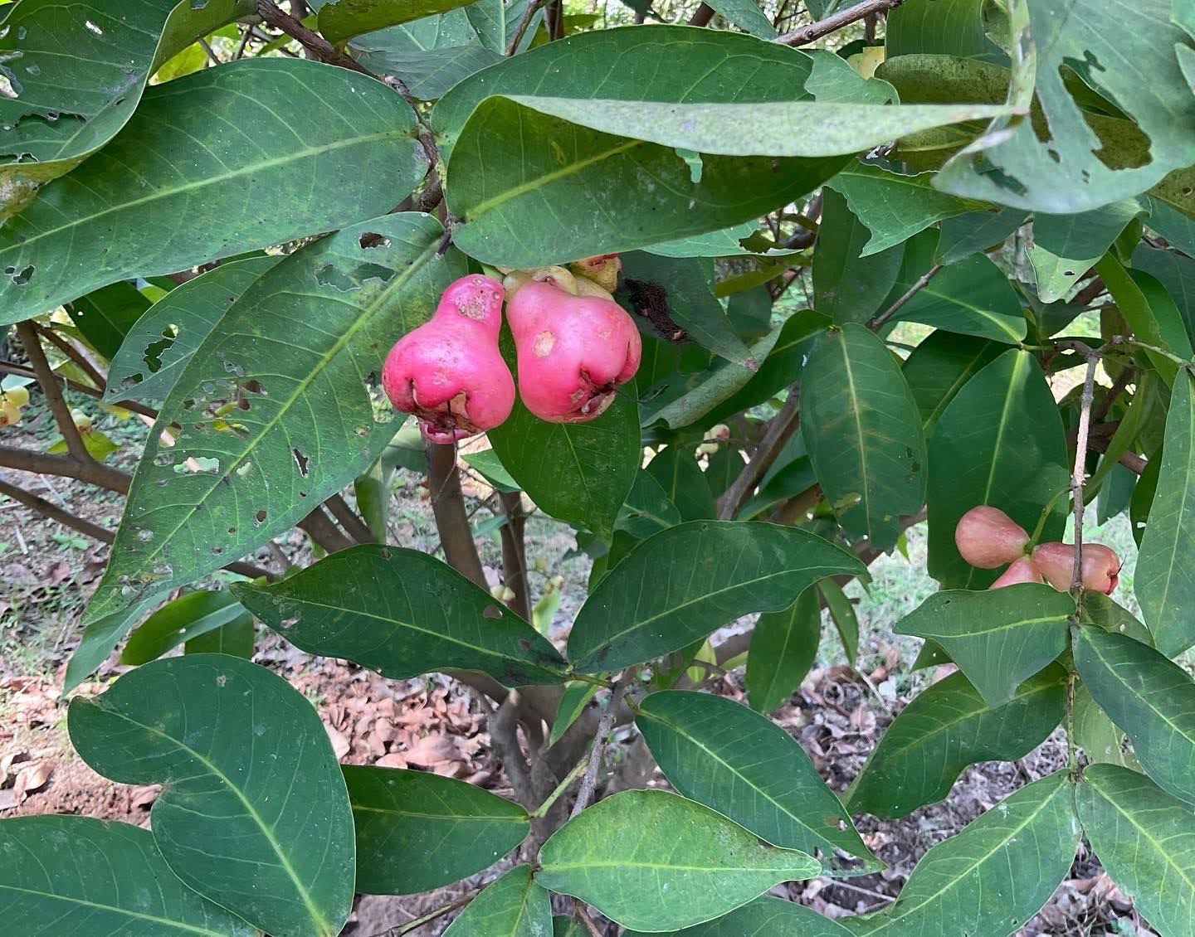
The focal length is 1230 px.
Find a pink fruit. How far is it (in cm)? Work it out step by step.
Pixel: (454, 364)
Edges: (434, 442), (477, 274)
Span in the image = sqrt((477 - 434)^2 + (442 - 274)^2) = 173 px
Physical span: about 6.0 cm
Distance from the camera = focal length * physical span / span in the image = 1230 * 6.0 / 173 = 42.7 cm
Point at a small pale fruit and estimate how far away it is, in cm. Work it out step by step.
Pixel: (1090, 567)
Edges: (1034, 557), (1119, 572)
Span in the image = sqrt((1119 - 1034)^2 + (572 - 557)^2) = 86 px
Physical span: about 4.6 cm
Distance from the camera = focal length * physical span / span in the image = 1230 * 4.6 / 86 = 65.8 cm
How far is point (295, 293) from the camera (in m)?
0.441
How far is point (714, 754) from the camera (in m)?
0.637
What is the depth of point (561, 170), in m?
0.426
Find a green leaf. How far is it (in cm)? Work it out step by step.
Pixel: (759, 123)
Edges: (504, 94), (1002, 113)
Span in the image = sqrt((1002 - 504)^2 + (113 - 94)^2) = 498 px
Physical span: about 14.2 cm
Distance from the camera = focal length * physical span / span in the image = 1230 * 14.2 / 498 = 35.1 cm
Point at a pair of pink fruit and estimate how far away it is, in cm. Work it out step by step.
Pixel: (543, 339)
Edges: (386, 389), (630, 317)
Span in the image = sqrt((630 - 386)^2 + (389 - 317)^2) = 254 px
Physical span: about 9.1 cm
Distance from the camera = focal length * physical span / span in the image = 1230 * 9.1 / 254 = 44.1 cm
